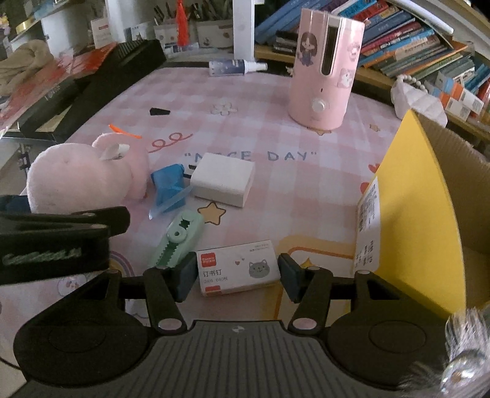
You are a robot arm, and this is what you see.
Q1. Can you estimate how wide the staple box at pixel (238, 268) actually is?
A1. 1.1 inches.

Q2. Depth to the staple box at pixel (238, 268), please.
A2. 5.1 inches.

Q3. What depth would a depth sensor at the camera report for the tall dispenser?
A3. 8.7 inches.

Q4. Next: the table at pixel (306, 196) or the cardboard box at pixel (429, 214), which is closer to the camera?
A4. The cardboard box.

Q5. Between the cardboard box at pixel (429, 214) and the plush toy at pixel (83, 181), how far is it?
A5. 7.6 inches.

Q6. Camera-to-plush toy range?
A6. 4.7 inches.

